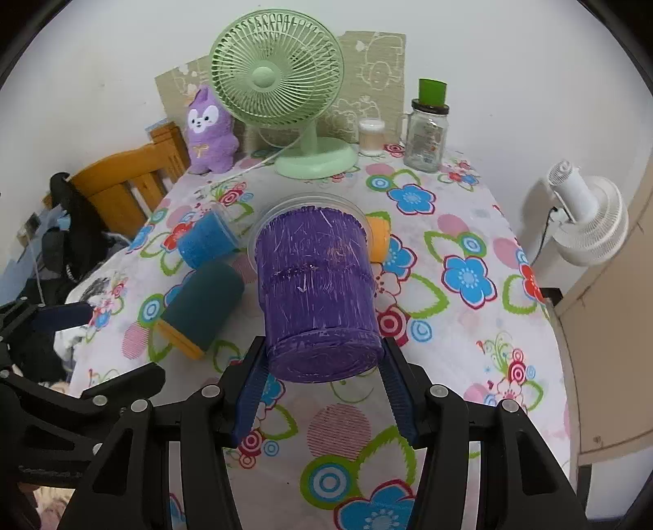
In camera coordinates, the spot at (136,419) has a depth of 52 mm.
The scene depth at the spot at (491,356) is 223 mm.
The real-world distance between the spot at (491,356) and the spot at (269,67) is approximately 455 mm.
